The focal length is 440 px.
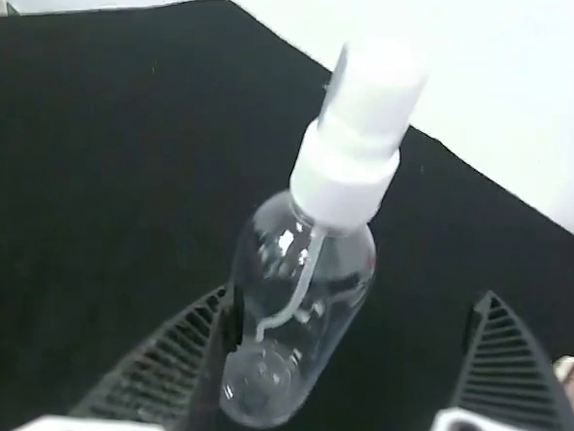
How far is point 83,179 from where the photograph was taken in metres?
0.23

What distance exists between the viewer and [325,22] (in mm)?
396

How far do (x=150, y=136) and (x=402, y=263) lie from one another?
0.541 feet

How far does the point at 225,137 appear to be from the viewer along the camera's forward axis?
0.28 metres

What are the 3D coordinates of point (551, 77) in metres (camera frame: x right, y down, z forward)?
(0.177, -0.093, 0.297)

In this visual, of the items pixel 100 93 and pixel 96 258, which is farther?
pixel 100 93

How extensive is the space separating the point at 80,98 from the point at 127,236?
4.59 inches

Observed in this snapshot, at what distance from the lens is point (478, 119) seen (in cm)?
33.9

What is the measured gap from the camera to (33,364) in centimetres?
16.4

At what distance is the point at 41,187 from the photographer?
0.22 metres

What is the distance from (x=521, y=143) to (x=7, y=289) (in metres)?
0.33

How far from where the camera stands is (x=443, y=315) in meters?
0.22

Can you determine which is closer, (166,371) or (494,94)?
(166,371)

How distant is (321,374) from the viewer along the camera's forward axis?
0.617 ft

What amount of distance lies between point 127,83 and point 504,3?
0.26 meters

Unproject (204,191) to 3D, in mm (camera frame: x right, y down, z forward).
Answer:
(-45, -13, 241)

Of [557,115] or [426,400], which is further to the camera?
[557,115]

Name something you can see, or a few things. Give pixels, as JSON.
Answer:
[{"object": "clear bottle", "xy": [302, 281]}]
